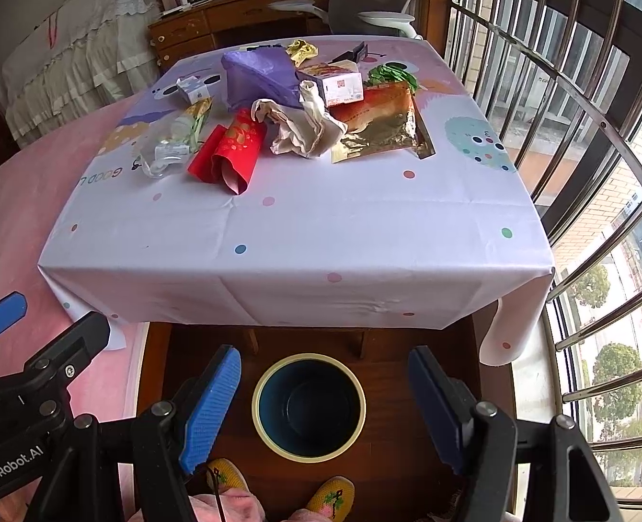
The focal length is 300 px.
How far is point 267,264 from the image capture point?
26.5cm

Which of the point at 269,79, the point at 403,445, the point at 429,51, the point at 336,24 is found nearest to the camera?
the point at 269,79

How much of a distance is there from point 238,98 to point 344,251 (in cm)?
31.8

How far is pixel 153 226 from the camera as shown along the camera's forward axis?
302 millimetres

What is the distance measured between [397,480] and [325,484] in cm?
22.7

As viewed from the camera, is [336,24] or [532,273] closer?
[532,273]

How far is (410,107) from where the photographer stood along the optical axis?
342mm

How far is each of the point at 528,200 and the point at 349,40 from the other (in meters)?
0.613

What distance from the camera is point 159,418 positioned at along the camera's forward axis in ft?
0.236

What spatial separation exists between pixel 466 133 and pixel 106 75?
2310 mm

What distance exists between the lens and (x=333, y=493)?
66.6cm

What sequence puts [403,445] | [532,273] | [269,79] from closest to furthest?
[532,273]
[269,79]
[403,445]

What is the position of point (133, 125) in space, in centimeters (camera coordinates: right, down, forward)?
(-37.4, -27.5, 45.4)

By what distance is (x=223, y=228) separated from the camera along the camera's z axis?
0.947 feet

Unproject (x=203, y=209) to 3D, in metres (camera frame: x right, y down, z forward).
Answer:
(-0.130, -0.057, 0.305)

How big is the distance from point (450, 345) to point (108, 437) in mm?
1007

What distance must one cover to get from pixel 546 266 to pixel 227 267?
1.068 feet

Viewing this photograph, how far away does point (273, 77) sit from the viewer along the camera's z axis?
369 mm

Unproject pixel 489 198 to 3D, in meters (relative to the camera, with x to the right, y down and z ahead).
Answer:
(0.191, -0.072, 0.290)

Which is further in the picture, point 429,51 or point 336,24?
point 336,24

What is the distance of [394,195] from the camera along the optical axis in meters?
0.295

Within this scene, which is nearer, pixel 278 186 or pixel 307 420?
pixel 278 186

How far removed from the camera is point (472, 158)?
0.326m
